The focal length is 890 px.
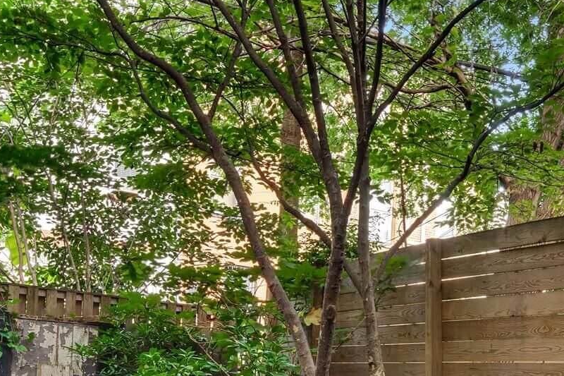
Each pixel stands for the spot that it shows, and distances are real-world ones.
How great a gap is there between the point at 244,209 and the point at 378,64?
1120 mm

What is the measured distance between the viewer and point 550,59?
186 inches

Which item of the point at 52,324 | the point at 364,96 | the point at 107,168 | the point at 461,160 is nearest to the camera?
the point at 364,96

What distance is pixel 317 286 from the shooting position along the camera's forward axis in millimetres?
6261

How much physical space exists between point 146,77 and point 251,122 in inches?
34.8

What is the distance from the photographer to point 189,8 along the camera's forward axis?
738 centimetres

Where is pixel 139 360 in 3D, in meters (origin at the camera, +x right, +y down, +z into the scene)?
(-0.97, 1.18, 5.99)

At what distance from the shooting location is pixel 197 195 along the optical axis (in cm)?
627

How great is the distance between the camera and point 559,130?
7980 millimetres

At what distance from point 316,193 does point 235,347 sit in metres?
1.33

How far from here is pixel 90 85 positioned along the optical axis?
30.3 feet

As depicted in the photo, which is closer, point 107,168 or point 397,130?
point 397,130

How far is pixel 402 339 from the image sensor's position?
5.99m

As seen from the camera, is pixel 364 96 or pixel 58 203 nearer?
pixel 364 96

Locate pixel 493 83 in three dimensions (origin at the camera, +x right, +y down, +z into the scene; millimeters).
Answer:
(1693, -830, 7624)

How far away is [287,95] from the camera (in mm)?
4809

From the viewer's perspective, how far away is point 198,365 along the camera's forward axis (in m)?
5.67

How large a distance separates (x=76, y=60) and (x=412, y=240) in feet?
40.3

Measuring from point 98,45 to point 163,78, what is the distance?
52 cm

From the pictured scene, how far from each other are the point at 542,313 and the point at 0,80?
197 inches

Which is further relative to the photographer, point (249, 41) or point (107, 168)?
point (107, 168)

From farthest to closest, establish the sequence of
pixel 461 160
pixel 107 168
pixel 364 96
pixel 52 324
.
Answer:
pixel 107 168 > pixel 52 324 > pixel 461 160 > pixel 364 96

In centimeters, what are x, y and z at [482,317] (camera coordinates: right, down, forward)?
(114, 76, 529)
